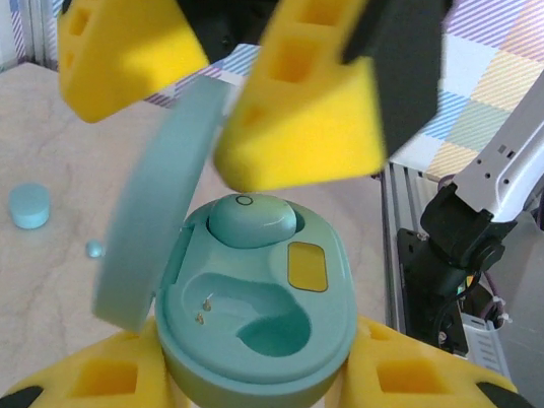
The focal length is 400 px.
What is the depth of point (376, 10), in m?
0.074
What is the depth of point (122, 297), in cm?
6.6
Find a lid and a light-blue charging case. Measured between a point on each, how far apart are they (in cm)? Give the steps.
Lid: at (148, 219), depth ≈ 6.4 cm
Light-blue charging case: at (238, 364), depth ≈ 6.4 cm
Offset in the image plane ≈ 2.7 cm
Depth offset = 6.4 − 6.4 = 0.0 cm
Total distance = √(offset in the image plane² + depth offset²) = √(2.7² + 0.0²) = 2.7 cm
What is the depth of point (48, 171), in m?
0.534
